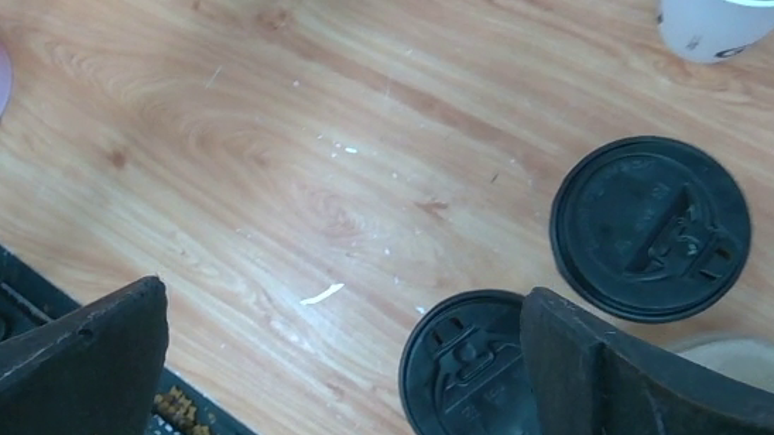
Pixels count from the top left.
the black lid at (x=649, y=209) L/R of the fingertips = right
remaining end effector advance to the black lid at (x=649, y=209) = 102 mm
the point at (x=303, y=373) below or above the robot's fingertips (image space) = below
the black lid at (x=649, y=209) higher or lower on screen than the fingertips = higher
